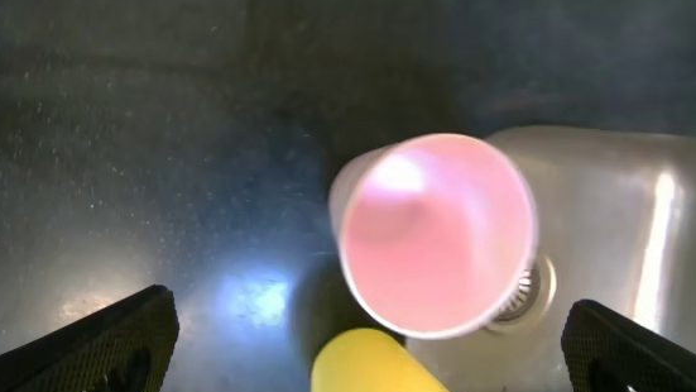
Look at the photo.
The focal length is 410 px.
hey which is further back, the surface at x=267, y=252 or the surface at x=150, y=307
surface at x=267, y=252
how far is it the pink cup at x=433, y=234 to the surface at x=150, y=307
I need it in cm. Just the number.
14.6
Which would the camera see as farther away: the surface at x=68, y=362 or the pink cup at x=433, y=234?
pink cup at x=433, y=234
